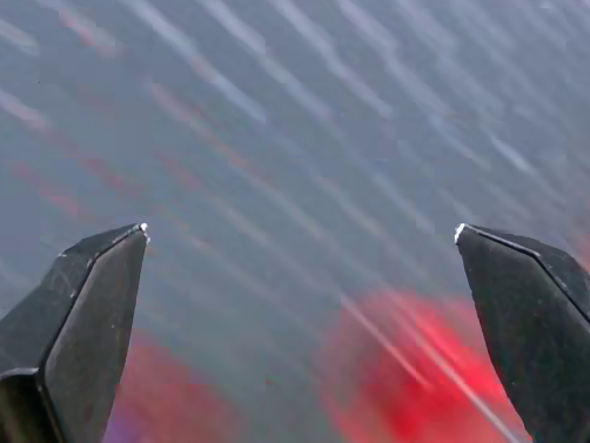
the spot at column 532, row 386 vs the spot at column 116, row 22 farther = spot at column 116, row 22
depth reading for the spot at column 456, row 114 (cm) = 21.2
d(the spot at column 122, row 275, the spot at column 18, row 11) (cm) = 11.7
distance from camera to the spot at column 489, row 289 (cm) = 9.7
dist the spot at column 532, row 386 to the spot at column 565, row 255 (cm) = 2.3
the spot at column 18, row 11 vs the spot at column 565, row 255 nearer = spot at column 565, row 255
the spot at column 122, row 275 depth from viewpoint (cm) = 8.8
